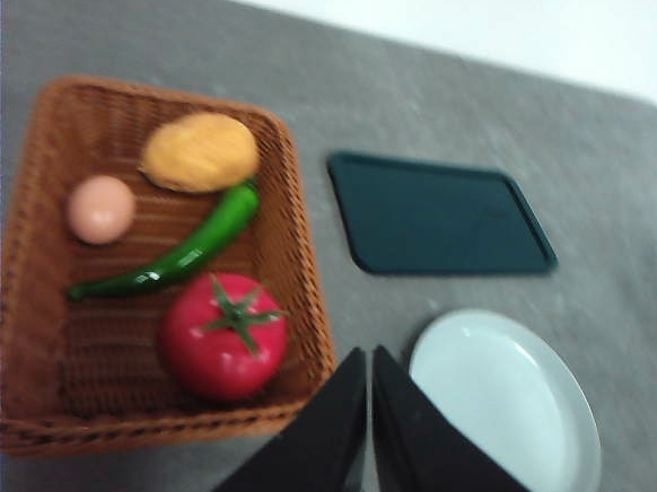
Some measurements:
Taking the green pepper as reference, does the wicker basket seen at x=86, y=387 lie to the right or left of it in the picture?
left
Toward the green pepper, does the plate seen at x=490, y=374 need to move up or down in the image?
up
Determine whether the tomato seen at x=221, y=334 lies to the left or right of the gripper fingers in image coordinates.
left
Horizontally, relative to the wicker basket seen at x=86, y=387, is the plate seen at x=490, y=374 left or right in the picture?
right
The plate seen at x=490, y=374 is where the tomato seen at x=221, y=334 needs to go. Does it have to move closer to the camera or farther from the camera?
farther
